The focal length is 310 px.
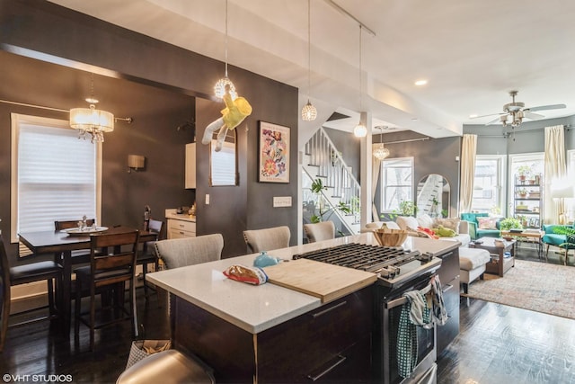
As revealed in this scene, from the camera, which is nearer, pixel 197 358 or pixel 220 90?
pixel 197 358

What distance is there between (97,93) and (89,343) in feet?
11.0

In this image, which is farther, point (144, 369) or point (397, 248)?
point (397, 248)

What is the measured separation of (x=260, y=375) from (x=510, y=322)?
3.25 meters

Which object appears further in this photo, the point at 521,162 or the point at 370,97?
the point at 521,162

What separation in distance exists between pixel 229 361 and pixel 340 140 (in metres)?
7.88

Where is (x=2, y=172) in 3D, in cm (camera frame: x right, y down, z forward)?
(-337, -23, 362)

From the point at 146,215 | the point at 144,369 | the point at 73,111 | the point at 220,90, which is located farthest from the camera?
the point at 146,215

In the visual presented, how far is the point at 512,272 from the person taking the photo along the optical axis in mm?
4996

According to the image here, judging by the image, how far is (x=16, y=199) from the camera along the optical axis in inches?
147

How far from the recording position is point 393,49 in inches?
141

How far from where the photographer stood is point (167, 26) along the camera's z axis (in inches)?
94.3

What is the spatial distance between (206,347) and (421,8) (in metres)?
3.11

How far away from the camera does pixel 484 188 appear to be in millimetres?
7855

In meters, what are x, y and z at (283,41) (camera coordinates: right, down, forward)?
(-0.04, -1.49, 3.04)

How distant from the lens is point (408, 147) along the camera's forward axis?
864 centimetres

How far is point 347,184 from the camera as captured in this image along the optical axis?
292 inches

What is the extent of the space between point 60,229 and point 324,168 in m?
4.78

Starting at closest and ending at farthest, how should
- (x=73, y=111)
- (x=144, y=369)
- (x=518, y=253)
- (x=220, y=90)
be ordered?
1. (x=144, y=369)
2. (x=220, y=90)
3. (x=73, y=111)
4. (x=518, y=253)

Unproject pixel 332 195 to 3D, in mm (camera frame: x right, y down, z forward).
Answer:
(949, 75, 6398)

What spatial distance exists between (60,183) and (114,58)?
103 inches

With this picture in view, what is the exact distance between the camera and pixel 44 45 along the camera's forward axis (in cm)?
208

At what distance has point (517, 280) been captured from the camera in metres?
4.57
